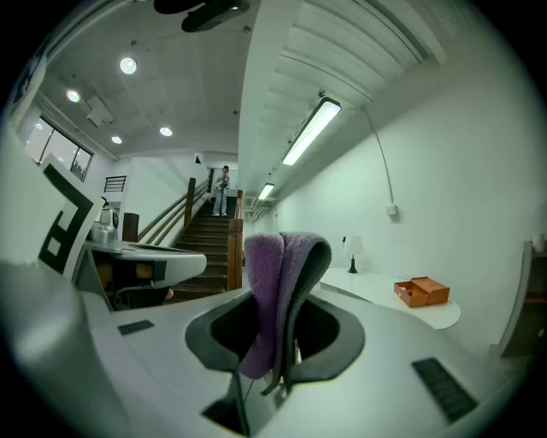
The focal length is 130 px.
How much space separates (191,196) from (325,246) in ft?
12.699

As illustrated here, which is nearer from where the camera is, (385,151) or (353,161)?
(385,151)

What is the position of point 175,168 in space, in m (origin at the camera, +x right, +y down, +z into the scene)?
(-2.273, -1.208, 2.408)

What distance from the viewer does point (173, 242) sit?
2.364 metres

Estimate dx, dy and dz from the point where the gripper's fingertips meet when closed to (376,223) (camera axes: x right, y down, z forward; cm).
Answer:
(98.6, -3.4, 95.7)

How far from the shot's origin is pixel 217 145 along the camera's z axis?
4832mm

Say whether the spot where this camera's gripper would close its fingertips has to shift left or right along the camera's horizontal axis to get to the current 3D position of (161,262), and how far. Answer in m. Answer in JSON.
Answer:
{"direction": "left", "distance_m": 0.090}

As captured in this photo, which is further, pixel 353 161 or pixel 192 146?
pixel 192 146

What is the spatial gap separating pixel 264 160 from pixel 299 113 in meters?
1.233

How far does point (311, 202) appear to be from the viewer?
2271 mm

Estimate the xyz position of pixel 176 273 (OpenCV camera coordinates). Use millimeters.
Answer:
(-94, 49, 101)

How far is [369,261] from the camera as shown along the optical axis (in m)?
1.098

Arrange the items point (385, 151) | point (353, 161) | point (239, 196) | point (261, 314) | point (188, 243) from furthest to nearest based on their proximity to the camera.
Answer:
point (239, 196) > point (188, 243) > point (353, 161) > point (385, 151) > point (261, 314)

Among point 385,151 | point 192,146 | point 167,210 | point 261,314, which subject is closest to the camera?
point 261,314

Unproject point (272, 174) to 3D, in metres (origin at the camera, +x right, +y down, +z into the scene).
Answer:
(-0.070, -1.158, 3.030)

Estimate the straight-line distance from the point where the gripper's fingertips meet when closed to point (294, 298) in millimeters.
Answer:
36

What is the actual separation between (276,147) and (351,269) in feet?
6.993

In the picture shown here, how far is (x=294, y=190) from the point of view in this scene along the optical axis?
9.956 ft

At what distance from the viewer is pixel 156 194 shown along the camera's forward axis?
6.027 feet

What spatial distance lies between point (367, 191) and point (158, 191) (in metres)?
3.216

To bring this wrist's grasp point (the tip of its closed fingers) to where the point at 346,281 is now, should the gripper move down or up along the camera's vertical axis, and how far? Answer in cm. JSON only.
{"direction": "down", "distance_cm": 42.8}

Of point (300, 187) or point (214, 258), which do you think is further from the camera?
point (300, 187)

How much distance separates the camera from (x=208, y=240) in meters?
2.698

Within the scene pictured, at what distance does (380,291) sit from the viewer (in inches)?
25.01

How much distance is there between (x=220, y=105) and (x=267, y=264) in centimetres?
513.3

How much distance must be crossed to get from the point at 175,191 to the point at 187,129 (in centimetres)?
346.9

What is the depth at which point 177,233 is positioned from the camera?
2.563 meters
